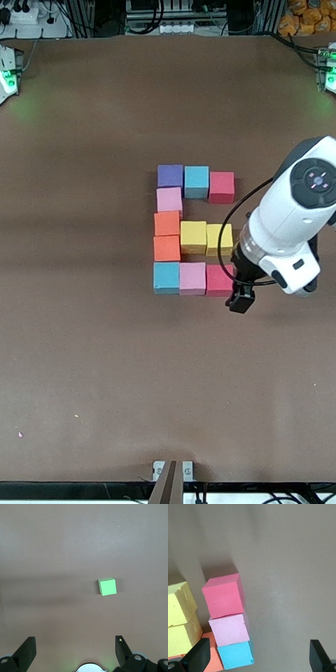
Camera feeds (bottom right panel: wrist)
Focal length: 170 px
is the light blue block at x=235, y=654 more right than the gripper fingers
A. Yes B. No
B
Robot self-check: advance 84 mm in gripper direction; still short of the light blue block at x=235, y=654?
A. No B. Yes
B
